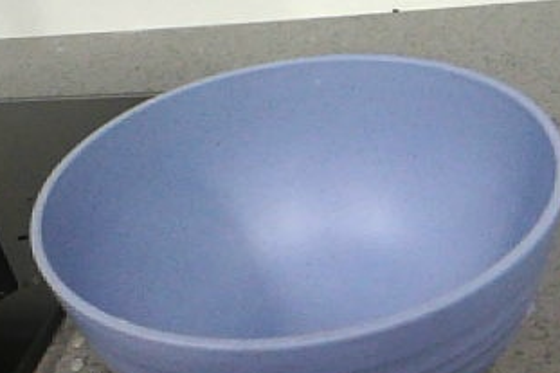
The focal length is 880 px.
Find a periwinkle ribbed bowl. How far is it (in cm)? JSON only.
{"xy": [301, 251], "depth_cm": 31.8}
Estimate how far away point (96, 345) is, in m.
0.220
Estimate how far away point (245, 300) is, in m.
0.304
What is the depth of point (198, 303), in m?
0.298
